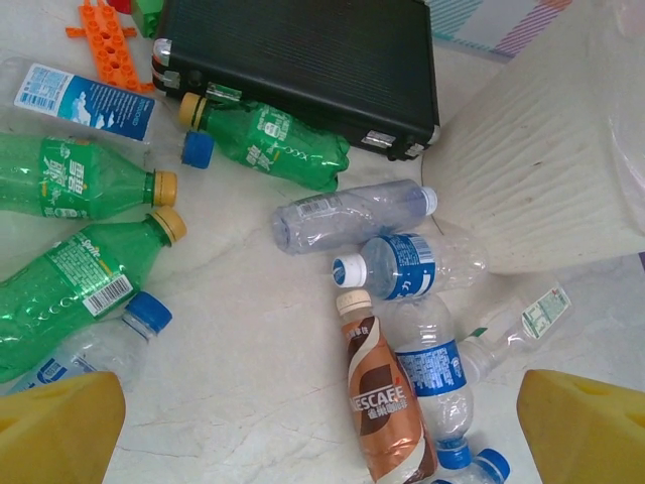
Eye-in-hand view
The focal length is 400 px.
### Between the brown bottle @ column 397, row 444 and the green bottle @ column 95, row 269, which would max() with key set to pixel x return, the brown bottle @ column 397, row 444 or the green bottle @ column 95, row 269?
The brown bottle

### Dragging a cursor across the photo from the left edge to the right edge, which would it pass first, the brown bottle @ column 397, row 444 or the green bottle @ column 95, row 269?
The green bottle

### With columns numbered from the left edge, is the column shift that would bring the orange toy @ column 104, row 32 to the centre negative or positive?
Positive

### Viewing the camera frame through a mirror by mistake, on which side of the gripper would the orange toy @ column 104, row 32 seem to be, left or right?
Right

